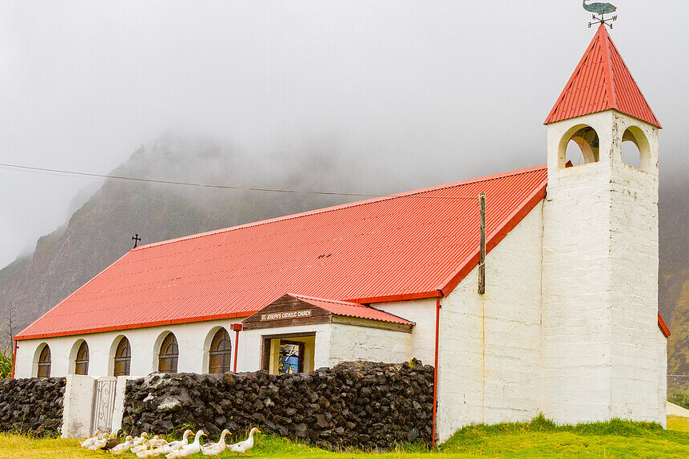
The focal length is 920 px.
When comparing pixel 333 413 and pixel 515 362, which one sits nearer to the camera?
pixel 333 413

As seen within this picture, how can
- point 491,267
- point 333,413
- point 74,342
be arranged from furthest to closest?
point 74,342, point 491,267, point 333,413

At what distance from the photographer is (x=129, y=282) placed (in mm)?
38838

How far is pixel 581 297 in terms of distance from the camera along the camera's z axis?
24.9 metres

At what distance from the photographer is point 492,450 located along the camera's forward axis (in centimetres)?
2165

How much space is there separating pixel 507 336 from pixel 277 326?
6251mm

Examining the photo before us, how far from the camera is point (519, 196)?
2664 cm

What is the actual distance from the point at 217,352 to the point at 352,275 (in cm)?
560

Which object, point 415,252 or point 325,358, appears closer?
point 325,358

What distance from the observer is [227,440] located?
18423 mm

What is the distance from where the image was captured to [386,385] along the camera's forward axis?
21.8 m

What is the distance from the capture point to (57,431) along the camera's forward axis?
75.5 ft

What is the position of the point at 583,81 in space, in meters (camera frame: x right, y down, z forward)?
(7.07, -4.40, 26.96)

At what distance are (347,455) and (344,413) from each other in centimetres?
257

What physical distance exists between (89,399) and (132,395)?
452cm

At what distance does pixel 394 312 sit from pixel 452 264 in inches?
79.2

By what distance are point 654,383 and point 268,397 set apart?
38.7 feet

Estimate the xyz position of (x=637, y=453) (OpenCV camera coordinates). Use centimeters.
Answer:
(671, 514, 2086)

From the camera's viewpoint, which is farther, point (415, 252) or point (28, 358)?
point (28, 358)

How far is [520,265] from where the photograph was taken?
25440 millimetres

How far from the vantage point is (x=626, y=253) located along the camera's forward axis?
24.8 meters

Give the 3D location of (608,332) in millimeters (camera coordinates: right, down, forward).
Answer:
(6985, 2728, 24094)

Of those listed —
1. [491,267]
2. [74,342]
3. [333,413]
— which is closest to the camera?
[333,413]
